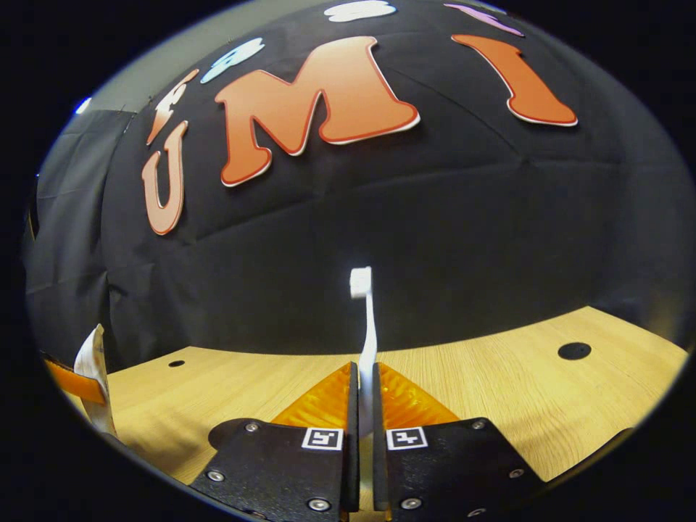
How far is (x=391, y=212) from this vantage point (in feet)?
1.071

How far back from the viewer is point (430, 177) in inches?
11.63

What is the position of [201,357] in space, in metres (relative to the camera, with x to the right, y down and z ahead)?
(-0.424, 0.304, 0.512)

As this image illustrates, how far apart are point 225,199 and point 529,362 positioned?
608 millimetres

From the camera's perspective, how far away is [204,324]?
54.0 centimetres

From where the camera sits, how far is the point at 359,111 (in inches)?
11.25

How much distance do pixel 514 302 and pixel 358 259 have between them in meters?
0.275

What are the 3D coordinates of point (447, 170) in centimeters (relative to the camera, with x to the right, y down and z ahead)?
(13.9, -14.8, 28.5)

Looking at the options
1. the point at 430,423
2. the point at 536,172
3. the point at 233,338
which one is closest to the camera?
the point at 430,423

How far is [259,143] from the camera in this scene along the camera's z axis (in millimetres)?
346

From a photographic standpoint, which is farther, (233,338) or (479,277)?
(233,338)

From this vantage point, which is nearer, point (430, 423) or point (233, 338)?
point (430, 423)

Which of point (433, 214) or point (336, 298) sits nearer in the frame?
point (433, 214)

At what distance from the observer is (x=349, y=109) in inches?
11.35

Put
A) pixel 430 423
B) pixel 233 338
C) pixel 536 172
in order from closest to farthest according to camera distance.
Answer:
1. pixel 430 423
2. pixel 536 172
3. pixel 233 338

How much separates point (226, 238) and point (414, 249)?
1.185 ft

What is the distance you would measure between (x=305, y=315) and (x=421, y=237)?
0.857ft

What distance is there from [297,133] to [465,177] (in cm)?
27.3

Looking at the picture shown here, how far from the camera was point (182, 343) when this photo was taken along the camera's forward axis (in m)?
0.624

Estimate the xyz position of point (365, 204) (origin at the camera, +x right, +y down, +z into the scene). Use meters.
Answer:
(0.026, -0.094, 0.334)

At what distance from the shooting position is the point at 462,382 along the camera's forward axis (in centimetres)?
24.3

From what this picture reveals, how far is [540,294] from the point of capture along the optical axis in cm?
28.7

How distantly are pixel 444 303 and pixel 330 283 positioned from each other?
191 mm
